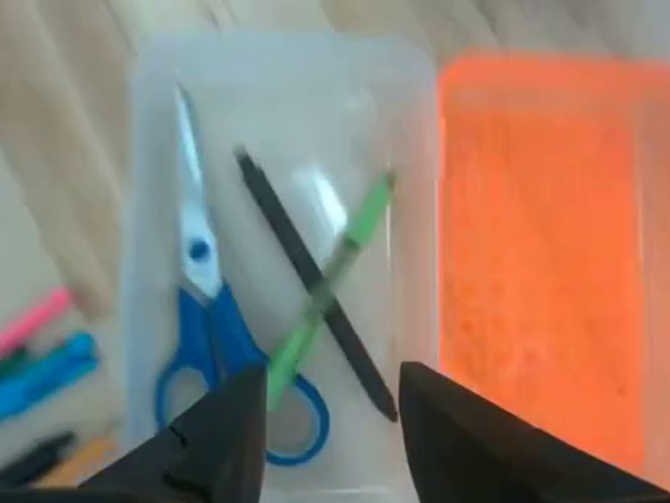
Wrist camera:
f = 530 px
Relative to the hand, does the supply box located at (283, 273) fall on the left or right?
I'd say left.
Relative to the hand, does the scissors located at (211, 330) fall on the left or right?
I'd say left.
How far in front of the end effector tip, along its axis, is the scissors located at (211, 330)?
Around 12.3 centimetres forward.
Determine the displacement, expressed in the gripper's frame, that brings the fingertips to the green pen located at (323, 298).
It's 0.8 centimetres right, 3.5 centimetres down and 13.8 centimetres forward in the gripper's frame.
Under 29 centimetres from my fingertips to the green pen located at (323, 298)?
Yes.
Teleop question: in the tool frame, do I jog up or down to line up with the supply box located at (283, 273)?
The gripper should go down.
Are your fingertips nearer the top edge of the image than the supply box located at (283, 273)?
No.
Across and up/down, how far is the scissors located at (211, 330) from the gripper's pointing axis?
The alignment correction needed for the scissors located at (211, 330) in the gripper's own frame is 4.4 centimetres left and 4.5 centimetres down.
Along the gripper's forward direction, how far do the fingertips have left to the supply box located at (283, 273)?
Roughly 14.3 centimetres ahead of the tips.
